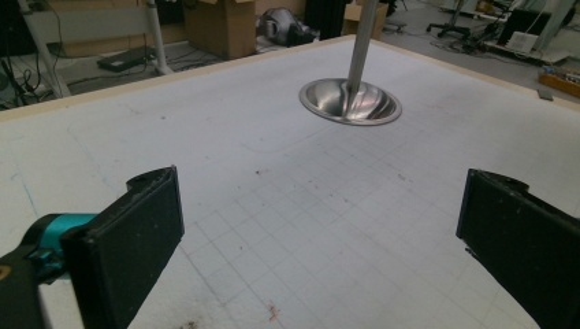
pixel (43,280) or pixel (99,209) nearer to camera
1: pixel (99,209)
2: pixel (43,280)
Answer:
2
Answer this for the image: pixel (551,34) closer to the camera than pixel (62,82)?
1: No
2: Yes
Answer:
1
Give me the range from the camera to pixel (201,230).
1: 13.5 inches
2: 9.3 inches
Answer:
2
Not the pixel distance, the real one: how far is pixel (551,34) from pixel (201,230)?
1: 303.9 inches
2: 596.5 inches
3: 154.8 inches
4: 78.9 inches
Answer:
3
